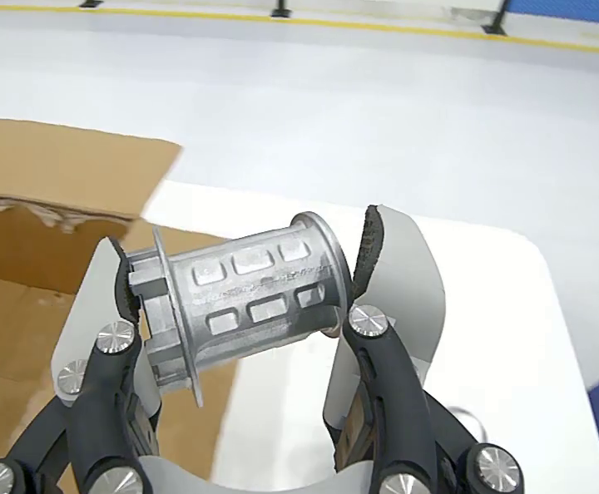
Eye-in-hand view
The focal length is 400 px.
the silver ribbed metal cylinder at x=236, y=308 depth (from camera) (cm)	14.7
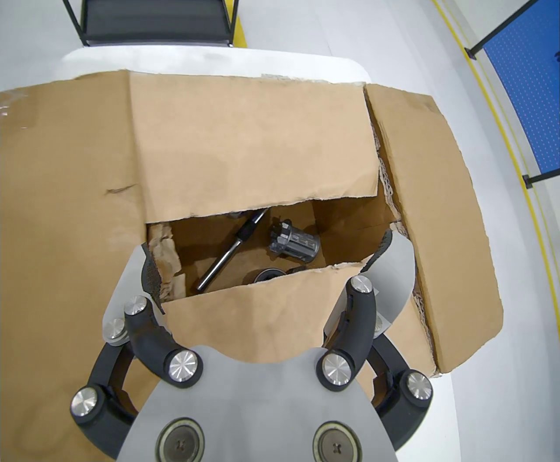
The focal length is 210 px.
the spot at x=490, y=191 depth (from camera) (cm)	154.6
